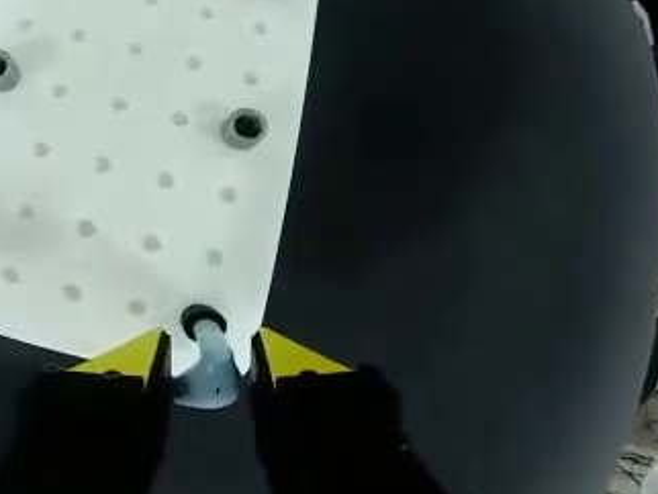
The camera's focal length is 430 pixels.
Quick one: pixel (117, 390) or pixel (560, 225), which is farther out from the camera?

Pixel (560, 225)

What distance separates pixel (505, 268) from the camera?

20 cm

Using depth, how far is pixel (260, 194) from pixel (560, 225)?

17 cm

Pixel (260, 194): less than 6 cm from camera?

No

camera to pixel (485, 117) distance pls

19 cm

